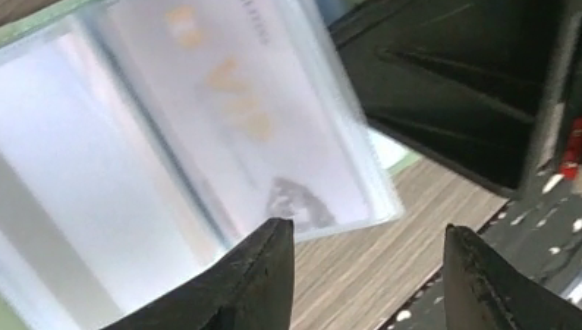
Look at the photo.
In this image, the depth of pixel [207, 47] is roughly 199 mm.
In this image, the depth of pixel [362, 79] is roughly 180 mm.
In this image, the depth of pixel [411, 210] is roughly 250 mm.
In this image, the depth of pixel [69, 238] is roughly 210 mm.
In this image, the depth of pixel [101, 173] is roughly 208 mm.
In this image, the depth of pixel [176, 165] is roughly 215 mm.
